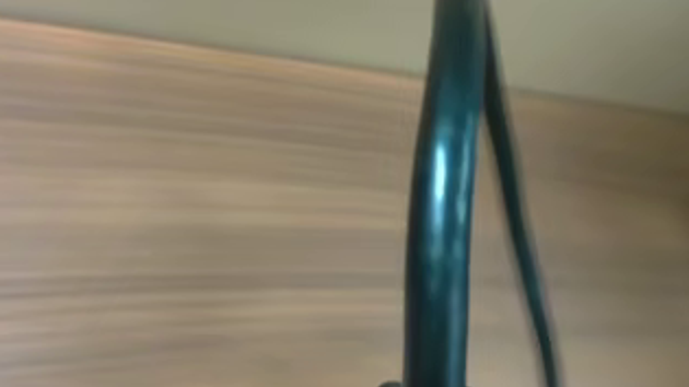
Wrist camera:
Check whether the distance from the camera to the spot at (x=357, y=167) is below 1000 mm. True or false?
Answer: True
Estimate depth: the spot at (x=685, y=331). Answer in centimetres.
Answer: Roughly 64.2 cm
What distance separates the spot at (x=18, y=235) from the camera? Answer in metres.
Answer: Roughly 0.479 m
